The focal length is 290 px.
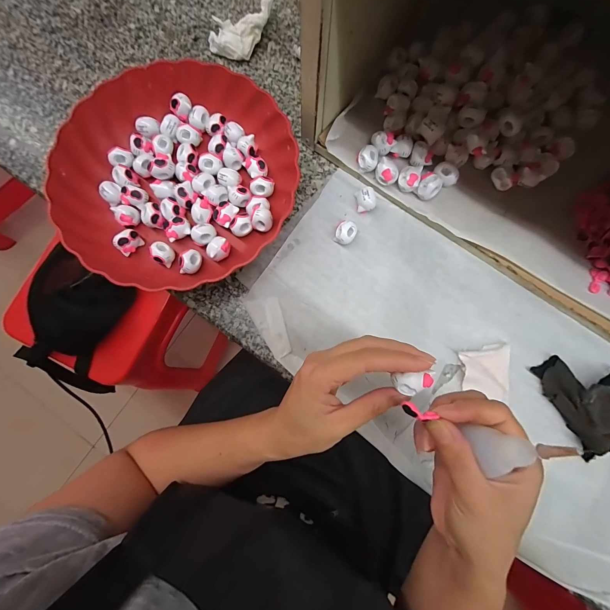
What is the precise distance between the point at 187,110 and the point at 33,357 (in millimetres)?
550

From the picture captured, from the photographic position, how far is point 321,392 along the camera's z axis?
192 millimetres

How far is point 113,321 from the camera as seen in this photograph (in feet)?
1.870

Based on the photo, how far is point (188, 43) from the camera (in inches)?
14.89

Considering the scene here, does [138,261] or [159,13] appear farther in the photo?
[159,13]

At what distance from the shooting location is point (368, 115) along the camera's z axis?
337mm

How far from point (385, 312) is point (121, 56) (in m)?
0.466

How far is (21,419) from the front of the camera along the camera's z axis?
5.447 ft

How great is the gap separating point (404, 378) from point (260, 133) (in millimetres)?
309

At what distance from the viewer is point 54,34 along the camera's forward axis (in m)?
0.389

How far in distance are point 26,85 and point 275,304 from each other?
1.445ft

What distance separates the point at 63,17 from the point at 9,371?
176.0 centimetres

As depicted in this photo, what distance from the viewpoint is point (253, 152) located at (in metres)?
0.326

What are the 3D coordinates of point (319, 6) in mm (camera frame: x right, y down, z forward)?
(9, -203, 197)

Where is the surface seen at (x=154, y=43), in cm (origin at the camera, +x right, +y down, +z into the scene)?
(-19.8, -34.3, 38.0)

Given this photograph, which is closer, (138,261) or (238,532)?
(238,532)

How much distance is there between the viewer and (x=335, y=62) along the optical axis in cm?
25.2

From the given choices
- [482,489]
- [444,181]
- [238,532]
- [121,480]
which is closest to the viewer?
[482,489]

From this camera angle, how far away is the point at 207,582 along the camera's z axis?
183 millimetres

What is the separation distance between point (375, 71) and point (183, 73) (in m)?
0.214

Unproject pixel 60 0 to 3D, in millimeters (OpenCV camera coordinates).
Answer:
(-337, -420, 397)

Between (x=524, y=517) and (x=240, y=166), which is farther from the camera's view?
(x=240, y=166)

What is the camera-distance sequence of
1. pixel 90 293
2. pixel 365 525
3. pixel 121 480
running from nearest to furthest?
pixel 121 480, pixel 365 525, pixel 90 293
